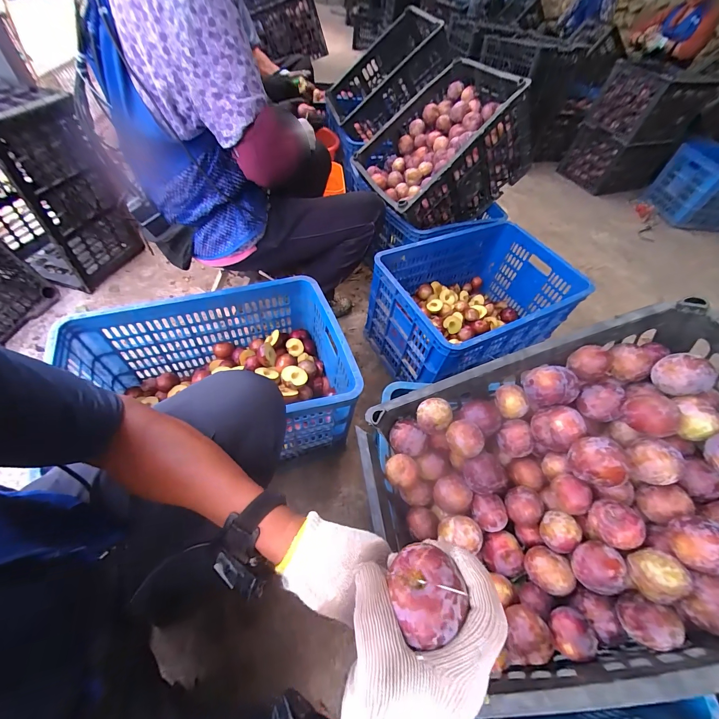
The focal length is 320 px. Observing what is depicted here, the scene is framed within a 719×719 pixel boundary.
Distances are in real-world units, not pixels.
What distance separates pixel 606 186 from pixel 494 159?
153.5 centimetres

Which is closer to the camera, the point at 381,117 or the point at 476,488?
the point at 476,488

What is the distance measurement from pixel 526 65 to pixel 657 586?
90.33 inches

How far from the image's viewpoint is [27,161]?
0.917 metres

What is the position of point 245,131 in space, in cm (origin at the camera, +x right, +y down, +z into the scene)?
(-19.7, -39.4, 55.8)

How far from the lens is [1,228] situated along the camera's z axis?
3.519 ft

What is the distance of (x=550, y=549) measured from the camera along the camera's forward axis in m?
0.406

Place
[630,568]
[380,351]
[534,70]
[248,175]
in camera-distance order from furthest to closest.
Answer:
[534,70], [380,351], [248,175], [630,568]

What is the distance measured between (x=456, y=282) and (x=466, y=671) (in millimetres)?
1124

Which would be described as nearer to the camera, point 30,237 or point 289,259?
point 289,259

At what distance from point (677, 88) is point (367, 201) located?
1944 mm

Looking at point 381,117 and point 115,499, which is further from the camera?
point 381,117

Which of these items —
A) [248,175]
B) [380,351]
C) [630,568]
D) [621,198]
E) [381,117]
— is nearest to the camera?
[630,568]

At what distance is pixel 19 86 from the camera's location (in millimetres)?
887

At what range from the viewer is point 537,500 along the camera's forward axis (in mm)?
446

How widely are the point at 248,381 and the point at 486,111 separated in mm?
1111

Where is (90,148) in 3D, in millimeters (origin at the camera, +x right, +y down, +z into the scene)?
(-743, -582, 891)

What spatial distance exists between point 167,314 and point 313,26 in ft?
6.923

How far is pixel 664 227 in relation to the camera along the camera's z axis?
1.767 metres

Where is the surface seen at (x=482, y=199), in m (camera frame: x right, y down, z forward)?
(0.421, -0.548, 1.108)

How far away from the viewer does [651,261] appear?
1.621 m

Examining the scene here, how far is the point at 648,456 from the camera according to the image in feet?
1.263

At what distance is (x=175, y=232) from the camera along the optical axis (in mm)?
749
